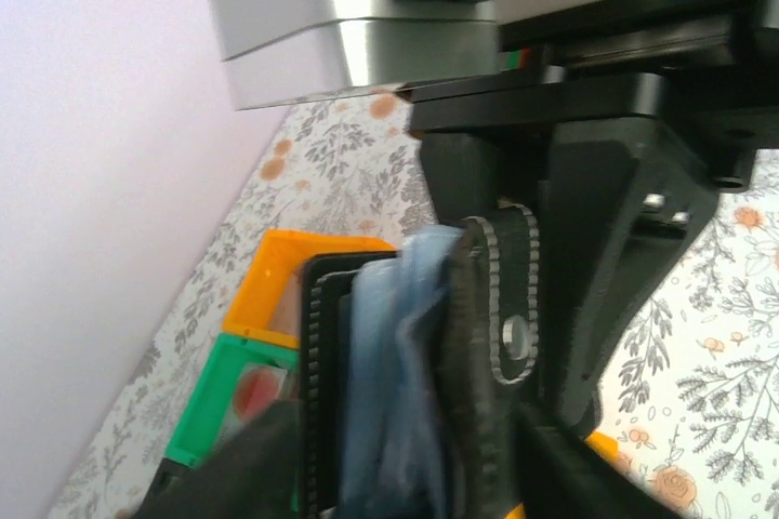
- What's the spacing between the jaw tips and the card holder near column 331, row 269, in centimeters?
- Estimated at 3.6 cm.
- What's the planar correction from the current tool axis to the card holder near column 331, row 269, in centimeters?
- You'd move 1.6 cm left and 2.8 cm up.
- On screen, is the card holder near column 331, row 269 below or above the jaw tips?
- In the frame, the card holder near column 331, row 269 is above the jaw tips.
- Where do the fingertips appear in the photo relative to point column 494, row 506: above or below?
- The fingertips appear above point column 494, row 506 in the photo.
